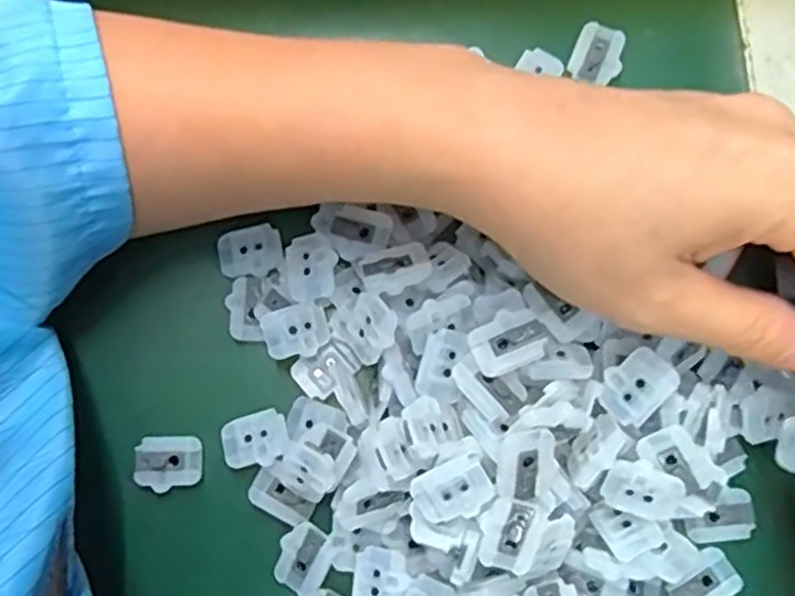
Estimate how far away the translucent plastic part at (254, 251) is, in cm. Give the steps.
Opposite edges: (217, 250), (282, 250)
Physical span ≈ 2.2 cm
Span in the image = 282 - 217 = 65 px
Focal length ≈ 740 px
Distance from the camera = focal length × physical span / span in the image = 740 × 2.2 / 65 = 25.0 cm
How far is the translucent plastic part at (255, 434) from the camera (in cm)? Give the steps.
Opposite edges: (222, 449), (288, 432)
Physical span ≈ 2.2 cm
Span in the image = √((288 - 222)² + (449 - 432)²) = 68 px
Distance from the camera = focal length × physical span / span in the image = 740 × 2.2 / 68 = 23.9 cm
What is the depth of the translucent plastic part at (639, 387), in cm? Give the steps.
Opposite edges: (662, 358), (608, 413)
Physical span ≈ 2.2 cm
Span in the image = √((662 - 608)² + (413 - 358)²) = 77 px
Distance from the camera = focal length × physical span / span in the image = 740 × 2.2 / 77 = 21.1 cm
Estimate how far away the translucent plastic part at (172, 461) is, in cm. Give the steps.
Opposite edges: (134, 464), (202, 464)
Physical span ≈ 2.2 cm
Span in the image = 202 - 134 = 68 px
Distance from the camera = focal length × physical span / span in the image = 740 × 2.2 / 68 = 23.9 cm
